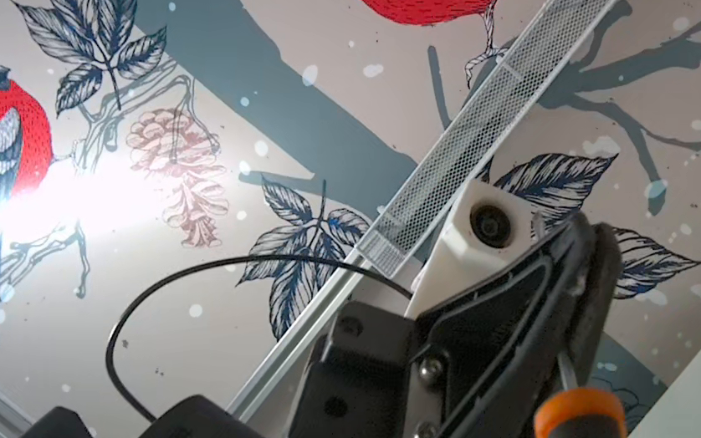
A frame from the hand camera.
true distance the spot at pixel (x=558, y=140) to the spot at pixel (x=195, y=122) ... 0.442 m
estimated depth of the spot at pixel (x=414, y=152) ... 0.694 m
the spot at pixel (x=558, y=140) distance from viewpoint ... 0.633 m
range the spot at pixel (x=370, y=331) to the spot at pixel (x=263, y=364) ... 0.583 m
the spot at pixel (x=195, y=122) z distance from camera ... 0.771 m
